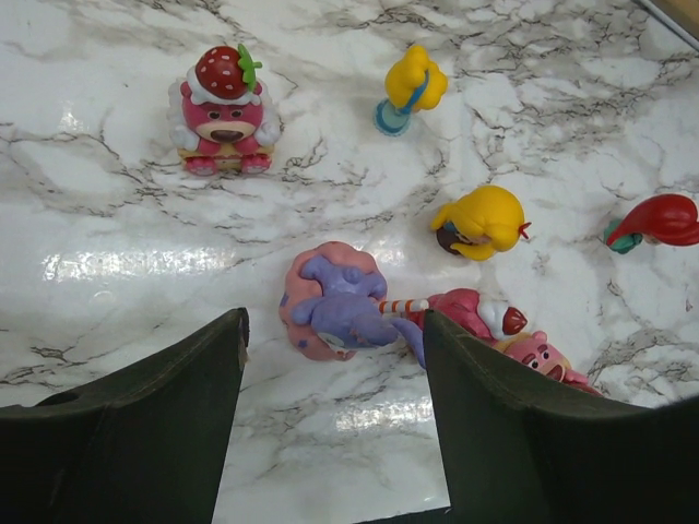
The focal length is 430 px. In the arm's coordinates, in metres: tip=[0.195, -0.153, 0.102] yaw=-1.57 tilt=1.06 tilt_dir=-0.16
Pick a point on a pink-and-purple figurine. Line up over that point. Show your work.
Pink-and-purple figurine: at (333, 305)
Going straight down, the gripper lands at: (306, 324)
Gap right in the image ≈ 0.011 m
Gap up in the image ≈ 0.009 m
Image right, in the arm's axes = (cos(yaw), sin(yaw)) = (cos(-1.57), sin(-1.57)) = (0.001, -1.000)
Image up, in the arm's axes = (-sin(yaw), cos(yaw)) = (1.000, 0.001)
Move = gap right × image right + gap up × image up = 0.011 × (0.001, -1.000) + 0.009 × (1.000, 0.001) = (0.009, -0.011) m
Target = tip + move = (0.195, -0.153) + (0.009, -0.011) = (0.204, -0.164) m
Distance to move = √(0.009² + (-0.011)²) = 0.014 m
Lined up before the move (within 0.02 m)? 0.014 < 0.02, so yes
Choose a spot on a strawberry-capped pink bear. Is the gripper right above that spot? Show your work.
Strawberry-capped pink bear: at (222, 108)
Going straight down, the gripper lands at: (306, 324)
Gap right in the image ≈ -0.043 m
Gap up in the image ≈ 0.094 m
Image right, in the arm's axes = (cos(yaw), sin(yaw)) = (cos(-1.57), sin(-1.57)) = (0.001, -1.000)
Image up, in the arm's axes = (-sin(yaw), cos(yaw)) = (1.000, 0.001)
Move = gap right × image right + gap up × image up = -0.043 × (0.001, -1.000) + 0.094 × (1.000, 0.001) = (0.094, 0.043) m
Target = tip + move = (0.195, -0.153) + (0.094, 0.043) = (0.289, -0.110) m
Distance to move = √(0.094² + 0.043²) = 0.103 m
Lined up (within 0.02 m)? 0.103 ≥ 0.02, so no
